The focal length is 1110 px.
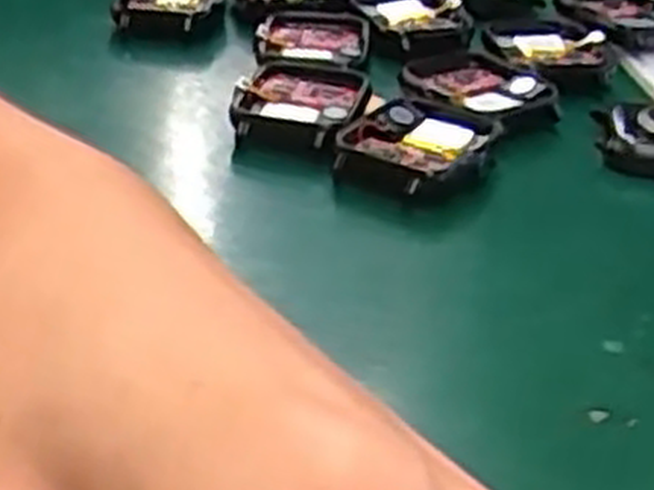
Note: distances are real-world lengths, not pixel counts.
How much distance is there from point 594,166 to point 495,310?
0.086 m

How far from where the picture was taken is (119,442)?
0.395 ft

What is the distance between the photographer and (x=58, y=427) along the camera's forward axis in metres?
0.125

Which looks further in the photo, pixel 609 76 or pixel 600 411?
pixel 609 76

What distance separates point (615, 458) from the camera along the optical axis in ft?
0.741

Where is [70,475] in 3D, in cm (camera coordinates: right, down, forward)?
(-2.9, 2.6, 12.2)

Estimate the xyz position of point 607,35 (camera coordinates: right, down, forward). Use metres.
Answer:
(0.097, -0.072, 0.390)

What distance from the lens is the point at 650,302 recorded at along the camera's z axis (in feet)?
0.876

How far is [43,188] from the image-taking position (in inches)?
6.79

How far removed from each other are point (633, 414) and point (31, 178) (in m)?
0.132

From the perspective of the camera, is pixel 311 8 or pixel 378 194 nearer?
pixel 378 194

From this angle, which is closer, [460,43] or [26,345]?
[26,345]

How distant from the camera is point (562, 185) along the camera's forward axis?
1.059ft

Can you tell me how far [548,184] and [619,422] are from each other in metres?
0.106

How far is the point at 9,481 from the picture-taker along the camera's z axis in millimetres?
124

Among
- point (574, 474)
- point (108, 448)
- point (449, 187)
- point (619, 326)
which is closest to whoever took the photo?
point (108, 448)

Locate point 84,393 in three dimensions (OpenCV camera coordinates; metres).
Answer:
(-0.028, 0.017, 0.127)

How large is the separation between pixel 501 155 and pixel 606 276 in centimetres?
6.2

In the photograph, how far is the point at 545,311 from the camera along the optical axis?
26.2 centimetres

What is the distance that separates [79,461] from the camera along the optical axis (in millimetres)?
122

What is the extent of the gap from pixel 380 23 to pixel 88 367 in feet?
0.958

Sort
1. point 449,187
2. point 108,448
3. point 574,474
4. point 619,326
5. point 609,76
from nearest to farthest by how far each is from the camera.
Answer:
1. point 108,448
2. point 574,474
3. point 619,326
4. point 449,187
5. point 609,76

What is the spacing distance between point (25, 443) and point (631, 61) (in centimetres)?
31.6
